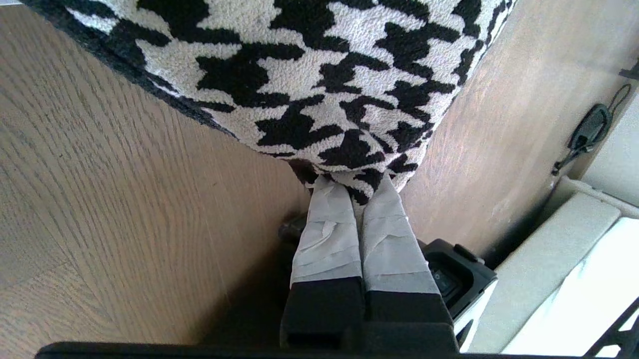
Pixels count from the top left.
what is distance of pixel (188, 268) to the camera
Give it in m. I'd estimate 0.461 metres.
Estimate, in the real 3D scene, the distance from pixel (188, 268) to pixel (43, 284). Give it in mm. I'd say 161 millimetres.
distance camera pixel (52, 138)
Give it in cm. It's 28.1 centimetres away.
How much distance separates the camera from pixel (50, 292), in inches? I'd say 13.7 inches.
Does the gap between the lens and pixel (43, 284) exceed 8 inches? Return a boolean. true
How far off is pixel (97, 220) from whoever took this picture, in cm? 34.3 centimetres from the camera.
